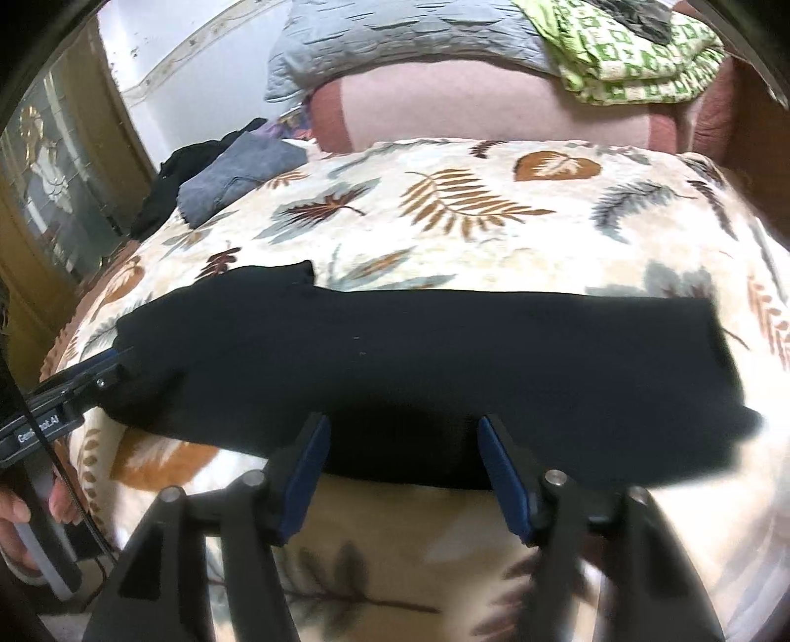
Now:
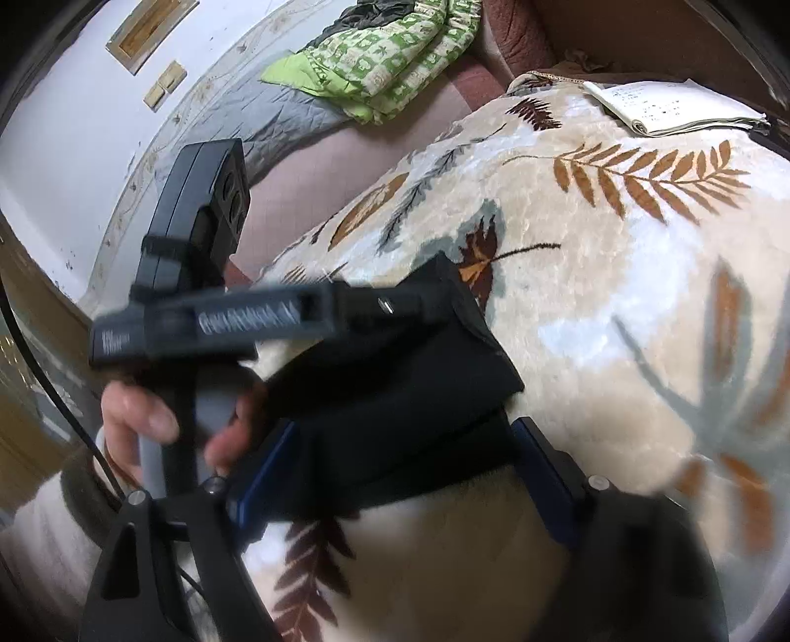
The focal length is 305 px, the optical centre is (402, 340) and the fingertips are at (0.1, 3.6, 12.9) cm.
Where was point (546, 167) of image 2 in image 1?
[743, 281]
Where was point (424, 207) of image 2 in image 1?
[642, 223]
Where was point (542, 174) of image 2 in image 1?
[741, 285]
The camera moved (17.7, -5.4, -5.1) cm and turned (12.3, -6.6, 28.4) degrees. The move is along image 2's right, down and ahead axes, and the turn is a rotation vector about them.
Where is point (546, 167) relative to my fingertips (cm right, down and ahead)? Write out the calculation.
In image 1: (743, 281)
Lens distortion: too large to triangulate
Depth ≈ 18.4 cm
Right of the camera ≈ 10.9 cm
Down from the camera ≈ -13.0 cm
Offset = (right, down, depth) - fingertips = (10.9, -13.0, 18.4) - (0.1, 3.6, 12.9) = (10.8, -16.6, 5.5) cm
Between the fingers? no
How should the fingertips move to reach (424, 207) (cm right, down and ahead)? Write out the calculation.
In image 1: (642, 223)
Lens distortion: too large to triangulate
Depth ≈ 28.3 cm
Right of the camera ≈ 2.2 cm
Down from the camera ≈ -13.2 cm
Offset = (right, down, depth) - fingertips = (2.2, -13.2, 28.3) - (0.1, 3.6, 12.9) = (2.1, -16.8, 15.4) cm
Between the fingers? no
